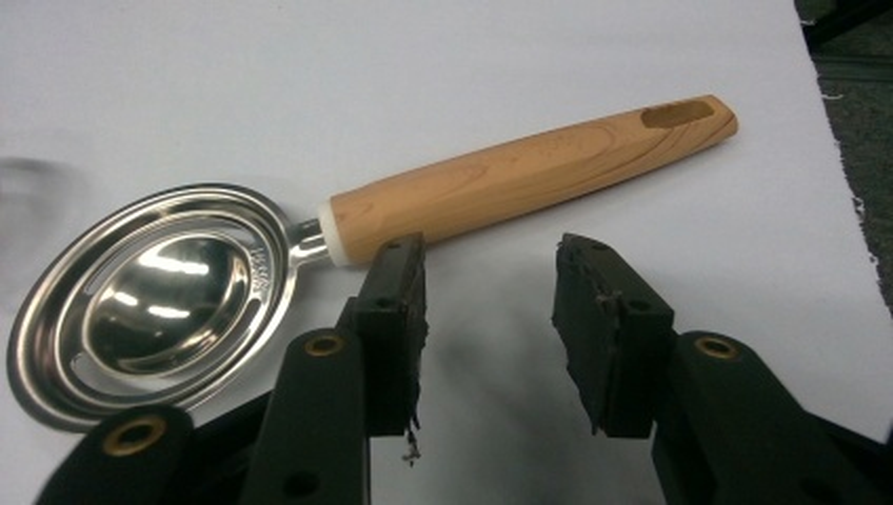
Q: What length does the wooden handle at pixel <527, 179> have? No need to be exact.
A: 14 centimetres
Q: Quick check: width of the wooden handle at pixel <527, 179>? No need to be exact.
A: 2 centimetres
